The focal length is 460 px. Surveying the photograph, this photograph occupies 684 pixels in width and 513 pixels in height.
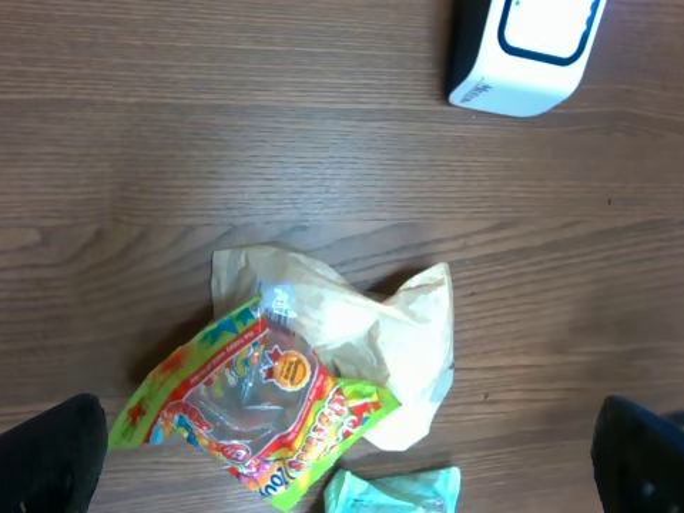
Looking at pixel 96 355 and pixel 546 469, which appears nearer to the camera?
pixel 546 469

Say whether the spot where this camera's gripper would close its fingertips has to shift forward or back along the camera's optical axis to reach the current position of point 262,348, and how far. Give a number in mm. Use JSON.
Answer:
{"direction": "forward", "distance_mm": 200}

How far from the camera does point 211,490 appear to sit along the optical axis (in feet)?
1.171

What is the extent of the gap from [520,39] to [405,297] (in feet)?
0.661

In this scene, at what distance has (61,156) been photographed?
1.054 feet

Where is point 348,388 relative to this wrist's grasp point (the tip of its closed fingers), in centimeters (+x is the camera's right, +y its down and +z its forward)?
(0.5, 5.7, 22.4)

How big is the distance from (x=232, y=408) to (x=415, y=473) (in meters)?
0.189

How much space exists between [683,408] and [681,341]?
0.070 meters

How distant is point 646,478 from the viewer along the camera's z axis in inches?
3.03

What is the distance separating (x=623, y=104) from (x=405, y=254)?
259mm

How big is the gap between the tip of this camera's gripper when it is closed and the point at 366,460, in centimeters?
32.3

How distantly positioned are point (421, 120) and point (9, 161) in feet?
1.001

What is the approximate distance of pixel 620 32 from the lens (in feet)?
1.402

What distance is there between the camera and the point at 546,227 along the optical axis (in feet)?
1.370

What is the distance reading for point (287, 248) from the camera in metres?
0.361

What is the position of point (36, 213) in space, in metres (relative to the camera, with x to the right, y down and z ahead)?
(-0.212, -0.030, 0.319)

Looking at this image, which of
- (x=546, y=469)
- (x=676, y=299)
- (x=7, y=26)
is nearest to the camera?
(x=546, y=469)

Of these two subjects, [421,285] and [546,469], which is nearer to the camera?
[546,469]

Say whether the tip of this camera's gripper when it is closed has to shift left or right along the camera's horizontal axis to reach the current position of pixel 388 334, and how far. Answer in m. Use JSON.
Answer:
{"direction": "right", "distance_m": 0.034}

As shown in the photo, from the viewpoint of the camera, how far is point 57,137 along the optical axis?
12.59 inches

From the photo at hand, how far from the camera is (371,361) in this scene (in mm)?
337

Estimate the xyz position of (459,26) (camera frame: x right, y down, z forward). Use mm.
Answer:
(98, -192, 384)

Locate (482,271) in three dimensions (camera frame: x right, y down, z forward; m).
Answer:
(0.123, 0.013, 0.404)

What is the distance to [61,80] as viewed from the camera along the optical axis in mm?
319

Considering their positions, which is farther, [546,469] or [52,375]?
[52,375]

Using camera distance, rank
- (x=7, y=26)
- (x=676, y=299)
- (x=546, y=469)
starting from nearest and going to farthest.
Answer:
(x=546, y=469)
(x=7, y=26)
(x=676, y=299)

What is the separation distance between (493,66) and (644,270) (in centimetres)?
26.6
